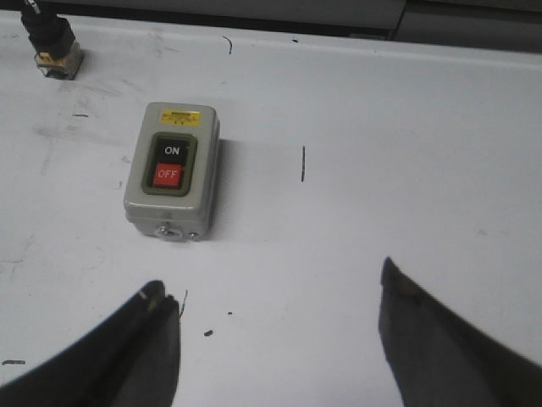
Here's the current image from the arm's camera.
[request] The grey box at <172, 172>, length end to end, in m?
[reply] 0.107
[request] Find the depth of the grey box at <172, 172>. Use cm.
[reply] 29.8
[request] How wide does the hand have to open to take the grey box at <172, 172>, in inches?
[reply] 2.4
